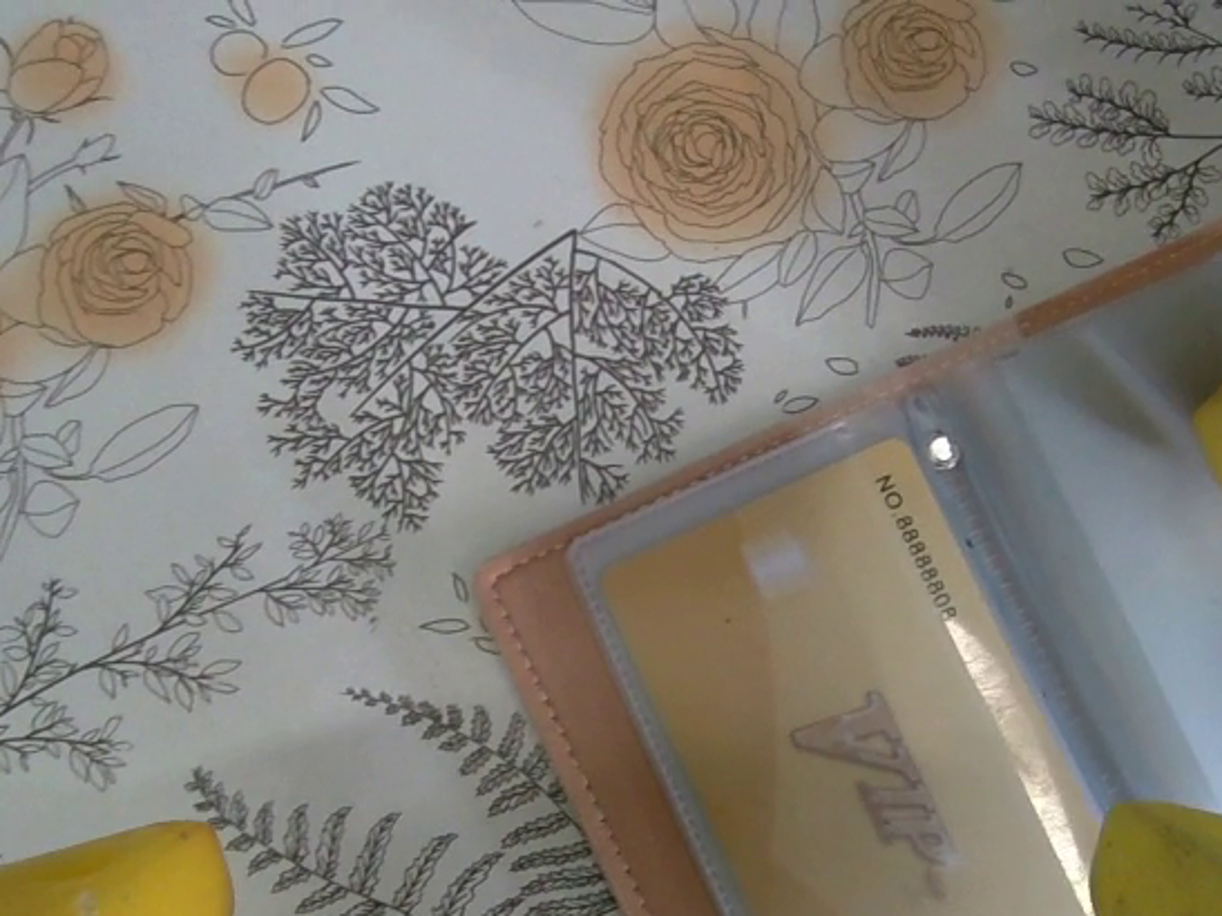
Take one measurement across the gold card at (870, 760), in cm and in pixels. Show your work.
True size ≈ 5.4 cm
Edges: (715, 833), (1027, 687)
Size in pixels = sqrt((1027 - 715)^2 + (833 - 687)^2) = 344 px
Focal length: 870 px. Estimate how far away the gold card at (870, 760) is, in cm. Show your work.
Distance from the camera = focal length * true size / size in pixels = 870 * 5.4 / 344 = 13.7 cm
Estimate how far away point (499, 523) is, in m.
0.147
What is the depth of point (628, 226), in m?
0.153
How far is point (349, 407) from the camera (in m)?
0.148
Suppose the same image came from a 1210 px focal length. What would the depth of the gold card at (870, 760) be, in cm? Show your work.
Distance from the camera = focal length * true size / size in pixels = 1210 * 5.4 / 344 = 19.0 cm
